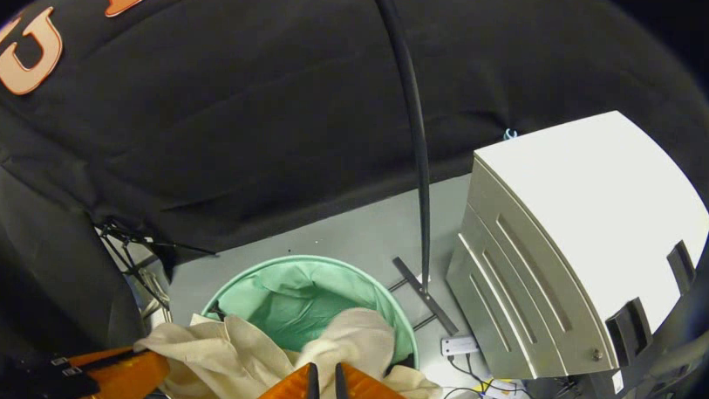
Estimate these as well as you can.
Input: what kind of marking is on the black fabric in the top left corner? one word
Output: letters
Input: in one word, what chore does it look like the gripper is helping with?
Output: laundry
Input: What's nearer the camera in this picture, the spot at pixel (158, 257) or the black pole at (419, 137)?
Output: the black pole at (419, 137)
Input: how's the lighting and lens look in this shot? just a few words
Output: bright, wide-angle with dark corners
